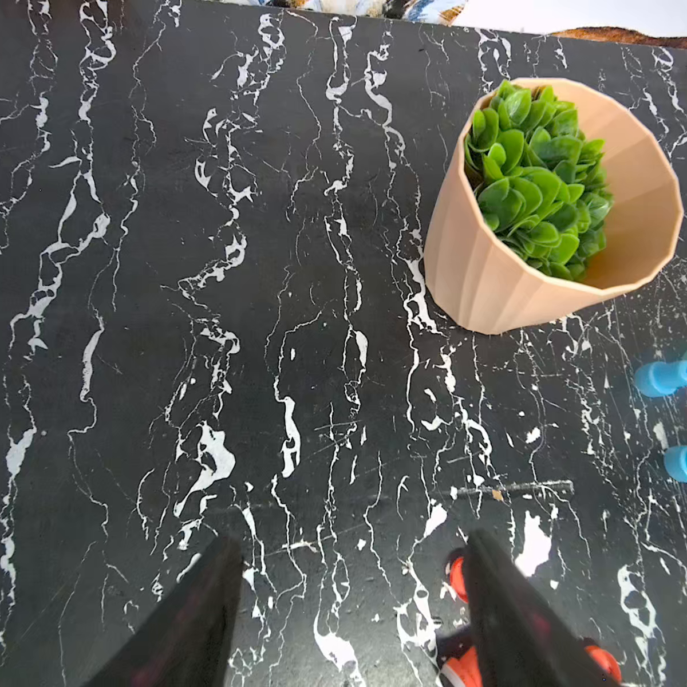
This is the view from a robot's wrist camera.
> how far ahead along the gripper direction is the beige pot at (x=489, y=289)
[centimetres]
15.4 cm forward.
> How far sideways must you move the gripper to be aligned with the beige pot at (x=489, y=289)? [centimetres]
My estimate is 7.9 cm right.
